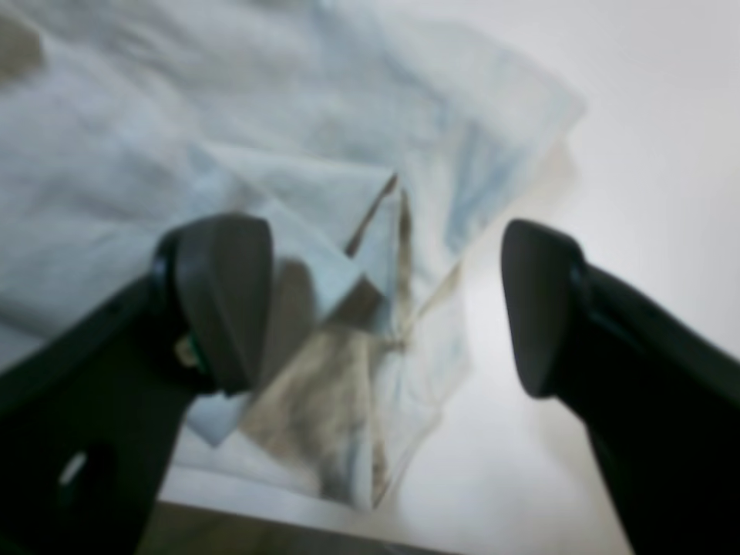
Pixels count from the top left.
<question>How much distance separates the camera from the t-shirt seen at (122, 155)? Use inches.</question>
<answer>Roughly 6 inches from the viewpoint.</answer>
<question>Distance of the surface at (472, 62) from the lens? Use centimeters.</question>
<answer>Roughly 15 centimeters from the viewpoint.</answer>
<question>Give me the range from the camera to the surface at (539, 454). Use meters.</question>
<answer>Roughly 0.19 meters.</answer>
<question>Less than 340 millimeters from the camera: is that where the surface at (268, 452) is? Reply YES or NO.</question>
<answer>YES</answer>
